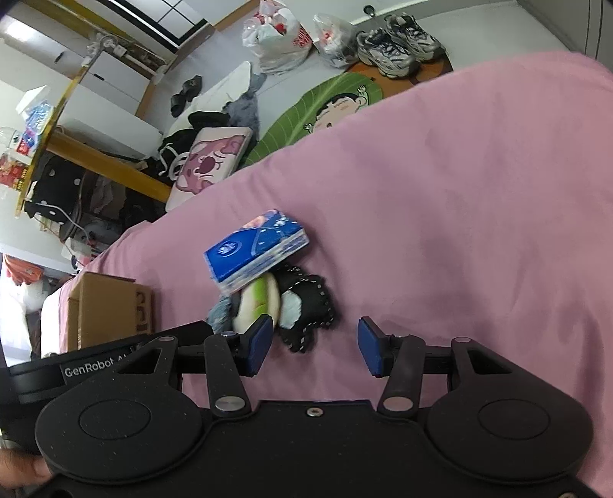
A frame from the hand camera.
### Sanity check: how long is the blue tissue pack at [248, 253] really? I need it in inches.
~3 in

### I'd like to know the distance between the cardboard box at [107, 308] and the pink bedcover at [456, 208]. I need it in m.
~0.34 m

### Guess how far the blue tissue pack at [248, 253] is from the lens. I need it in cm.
~19 cm

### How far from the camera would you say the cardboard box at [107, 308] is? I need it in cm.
~25 cm

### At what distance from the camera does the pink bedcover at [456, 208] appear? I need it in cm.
~15 cm

